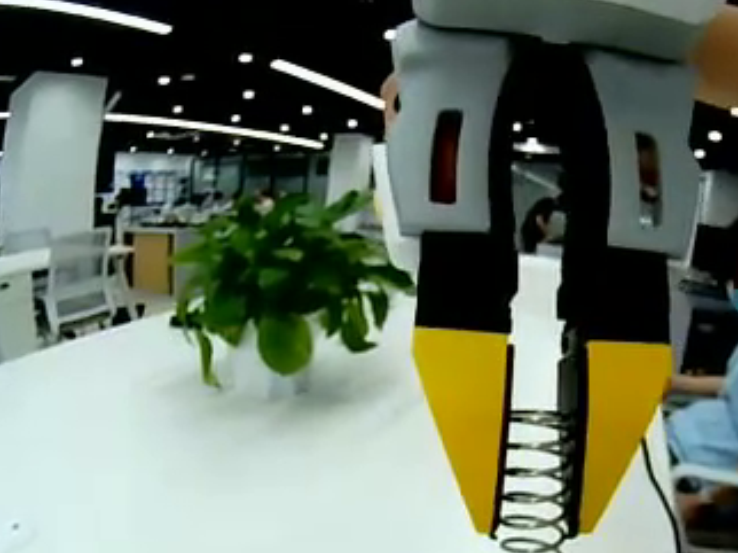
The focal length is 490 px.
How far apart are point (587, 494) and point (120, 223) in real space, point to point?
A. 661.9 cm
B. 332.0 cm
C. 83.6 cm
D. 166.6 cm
A.
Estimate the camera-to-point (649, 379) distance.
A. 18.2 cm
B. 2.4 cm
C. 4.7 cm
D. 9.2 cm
D.
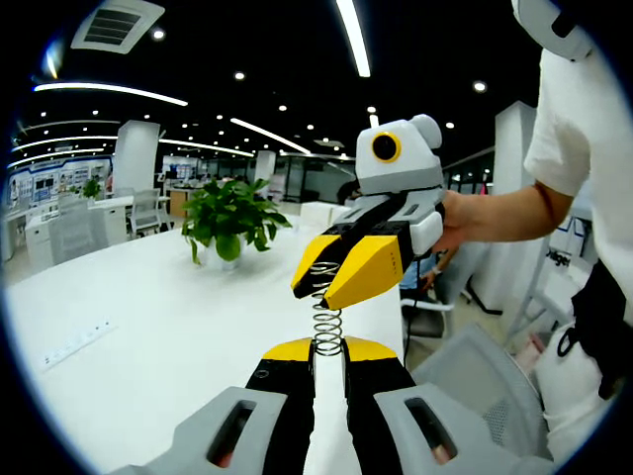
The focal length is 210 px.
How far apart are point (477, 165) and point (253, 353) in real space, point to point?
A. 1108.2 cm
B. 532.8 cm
B.
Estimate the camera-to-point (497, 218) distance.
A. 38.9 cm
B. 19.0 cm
B.
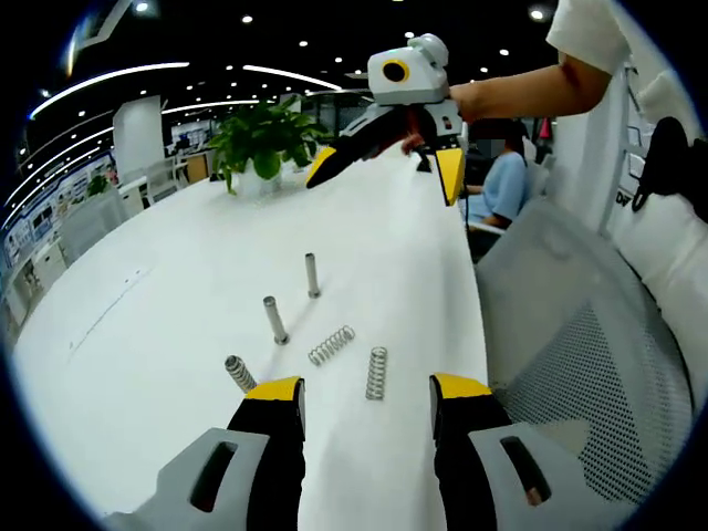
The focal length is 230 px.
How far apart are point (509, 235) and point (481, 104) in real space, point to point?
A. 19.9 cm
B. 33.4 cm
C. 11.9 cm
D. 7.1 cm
A.
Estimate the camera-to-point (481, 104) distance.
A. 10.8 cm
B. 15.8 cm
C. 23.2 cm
C.
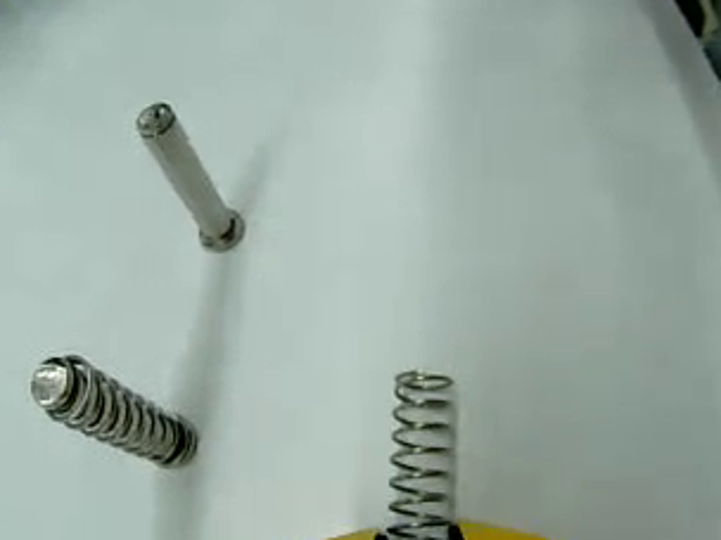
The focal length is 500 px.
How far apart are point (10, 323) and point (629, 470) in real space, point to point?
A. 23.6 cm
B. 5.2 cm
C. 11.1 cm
A.
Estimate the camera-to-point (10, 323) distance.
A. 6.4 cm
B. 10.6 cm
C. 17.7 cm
C.
